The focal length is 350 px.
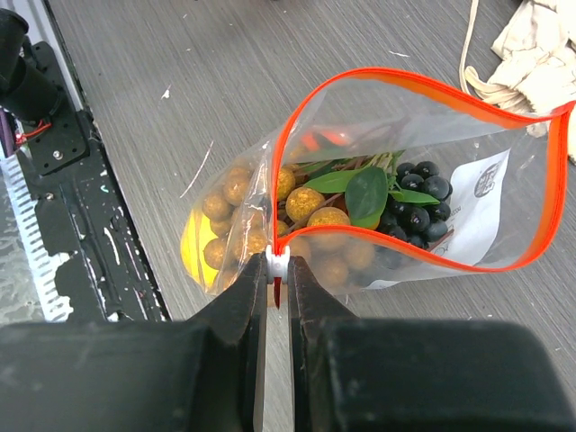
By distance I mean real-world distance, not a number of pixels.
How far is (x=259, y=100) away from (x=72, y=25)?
31.3 centimetres

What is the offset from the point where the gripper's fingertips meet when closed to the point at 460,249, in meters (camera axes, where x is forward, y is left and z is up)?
(0.076, -0.116, -0.001)

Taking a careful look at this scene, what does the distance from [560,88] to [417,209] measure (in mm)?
249

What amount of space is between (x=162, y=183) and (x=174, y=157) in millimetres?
35

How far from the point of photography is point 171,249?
0.398m

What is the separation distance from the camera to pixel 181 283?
0.387 meters

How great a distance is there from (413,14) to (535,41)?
140 millimetres

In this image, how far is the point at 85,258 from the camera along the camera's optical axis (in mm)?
407

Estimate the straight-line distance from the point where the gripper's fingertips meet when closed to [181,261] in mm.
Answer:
269

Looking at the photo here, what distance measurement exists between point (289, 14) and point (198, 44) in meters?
0.125

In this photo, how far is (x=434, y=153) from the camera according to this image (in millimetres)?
384

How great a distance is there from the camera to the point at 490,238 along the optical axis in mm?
220

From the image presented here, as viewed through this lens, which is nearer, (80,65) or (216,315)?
(216,315)

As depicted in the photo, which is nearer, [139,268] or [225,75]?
[139,268]

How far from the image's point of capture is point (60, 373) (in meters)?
0.031

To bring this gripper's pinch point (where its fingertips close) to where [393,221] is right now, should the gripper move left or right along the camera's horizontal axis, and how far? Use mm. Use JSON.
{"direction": "right", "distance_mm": 77}

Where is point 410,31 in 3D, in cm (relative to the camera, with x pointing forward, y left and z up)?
(42.7, -15.6, 23.0)

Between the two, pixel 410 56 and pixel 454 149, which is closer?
pixel 454 149

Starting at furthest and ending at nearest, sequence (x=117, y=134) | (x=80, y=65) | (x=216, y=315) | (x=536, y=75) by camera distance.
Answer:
1. (x=80, y=65)
2. (x=117, y=134)
3. (x=536, y=75)
4. (x=216, y=315)

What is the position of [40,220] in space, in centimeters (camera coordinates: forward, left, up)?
(42.6, 29.5, -0.1)

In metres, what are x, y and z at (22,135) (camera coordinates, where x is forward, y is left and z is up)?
(0.455, 0.338, 0.110)

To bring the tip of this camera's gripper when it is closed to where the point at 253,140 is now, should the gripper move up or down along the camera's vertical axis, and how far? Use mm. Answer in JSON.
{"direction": "up", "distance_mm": 111}

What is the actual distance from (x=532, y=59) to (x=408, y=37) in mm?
136

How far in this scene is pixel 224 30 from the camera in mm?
464

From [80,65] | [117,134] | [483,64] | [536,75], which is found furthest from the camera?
[80,65]

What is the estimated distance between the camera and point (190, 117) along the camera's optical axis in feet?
1.436

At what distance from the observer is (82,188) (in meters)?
0.432
